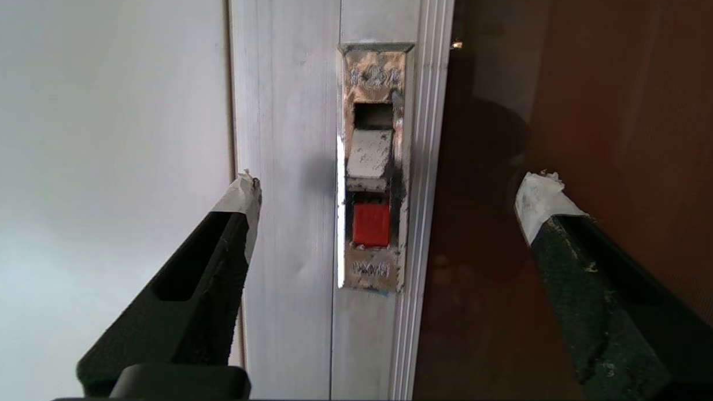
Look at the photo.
Which is further off, the point at <48, 219> or the point at <217, 35>? -> the point at <48, 219>
Camera-to-point at <17, 227> range? Round it. Don't use digits. -> sixteen inches
Depth-wise, the point at <81, 315> or the point at <199, 61>: which comes first? -> the point at <199, 61>
The point at <216, 190> is how far from the camera? Round it. Don't use digits. -> fifteen inches
Not the pixel distance, the real one: how far is the point at <199, 61> from the point at <81, 315>? Round it. Don't use digits. -> thirteen inches
How far would I have to move to get from the point at <204, 60> to the point at <217, 35> in a straight line? Round it. Don't use digits. -> one inch
Estimate depth: the point at <204, 60>. Round it. Don't use digits. -> fourteen inches
